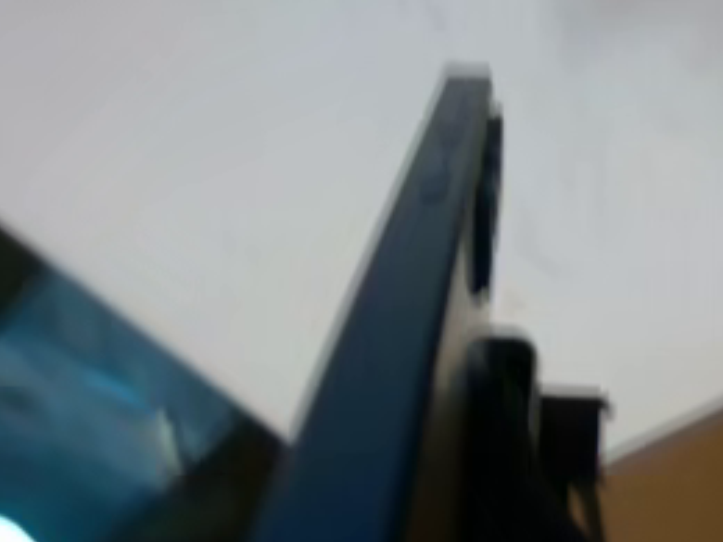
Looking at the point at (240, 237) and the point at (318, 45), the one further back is the point at (240, 237).
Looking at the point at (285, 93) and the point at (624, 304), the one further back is the point at (624, 304).
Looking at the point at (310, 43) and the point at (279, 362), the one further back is the point at (279, 362).
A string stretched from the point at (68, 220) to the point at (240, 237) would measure 80 mm.
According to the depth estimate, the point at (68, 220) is 455 mm from the camera.
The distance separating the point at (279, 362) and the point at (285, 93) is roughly 217 mm.
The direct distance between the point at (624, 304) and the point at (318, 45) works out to 333 mm.
